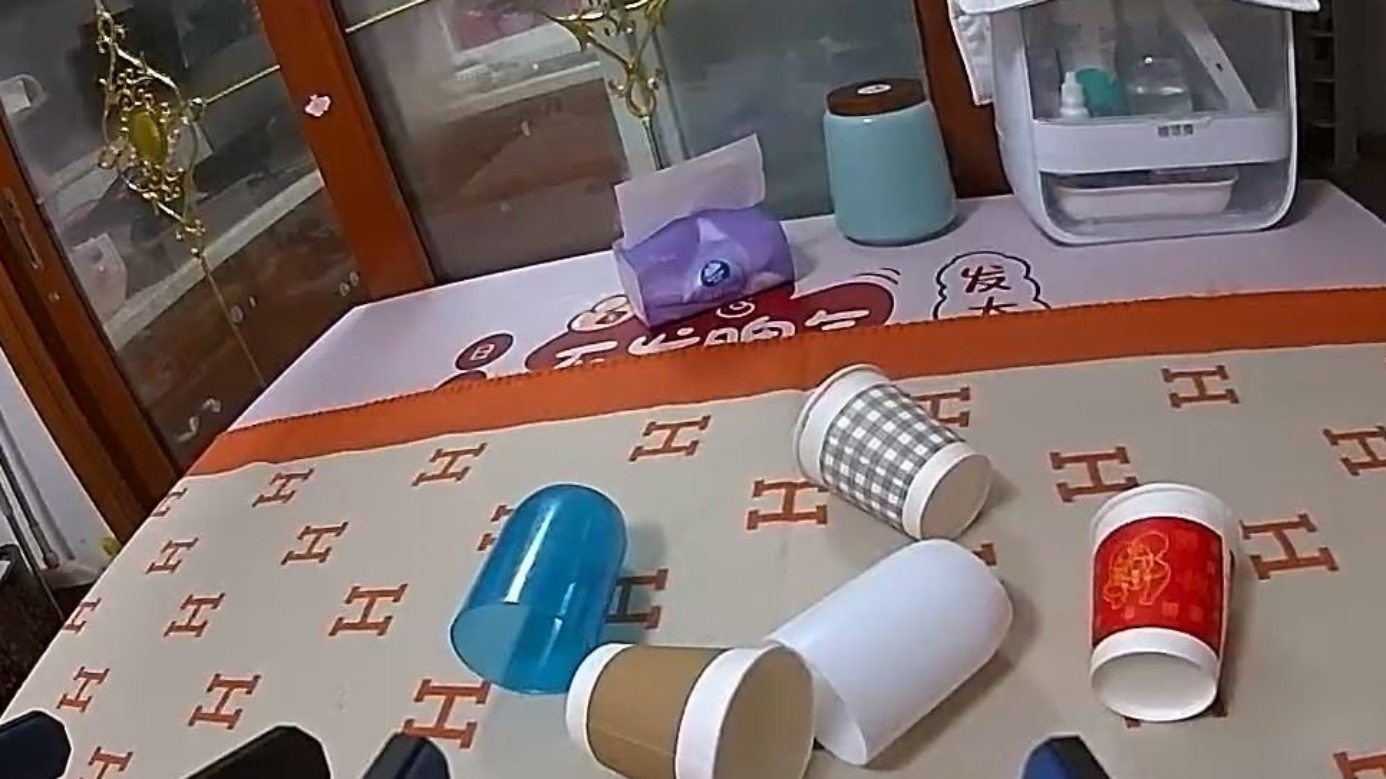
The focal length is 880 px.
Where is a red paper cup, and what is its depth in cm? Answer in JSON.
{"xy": [1157, 540], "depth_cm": 32.4}
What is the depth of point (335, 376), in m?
0.834
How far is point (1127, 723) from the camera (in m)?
0.333
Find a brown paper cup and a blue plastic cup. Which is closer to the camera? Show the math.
Brown paper cup: pixel (710, 728), depth: about 30.7 cm
Blue plastic cup: pixel (527, 624), depth: about 40.0 cm
Depths: 30.7 < 40.0
Closer: brown paper cup
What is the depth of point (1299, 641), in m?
0.336
